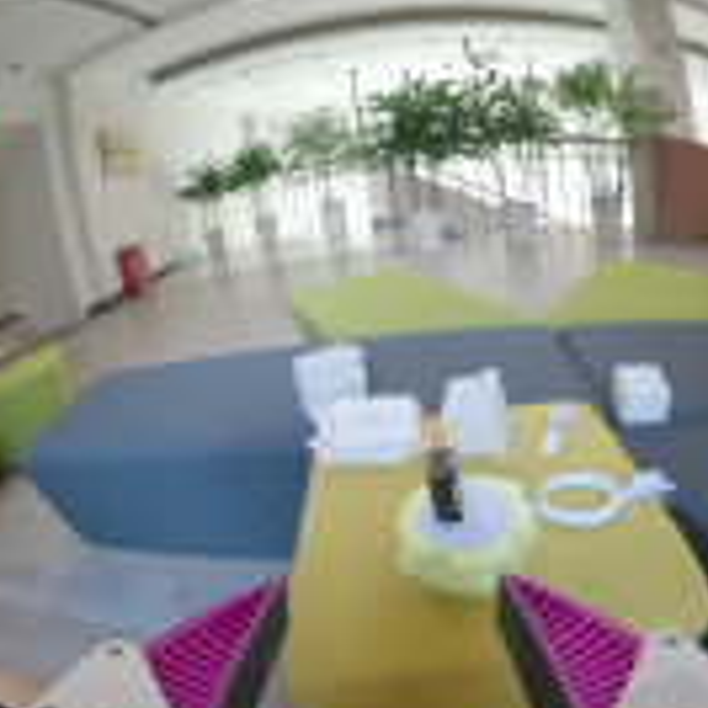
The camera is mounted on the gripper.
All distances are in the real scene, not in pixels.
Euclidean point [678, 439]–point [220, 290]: 4072 millimeters
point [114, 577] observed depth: 947 millimeters
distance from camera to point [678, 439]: 568 millimeters
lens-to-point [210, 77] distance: 5693 millimeters
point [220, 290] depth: 4187 millimeters
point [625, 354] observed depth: 839 millimeters
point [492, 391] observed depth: 559 millimeters
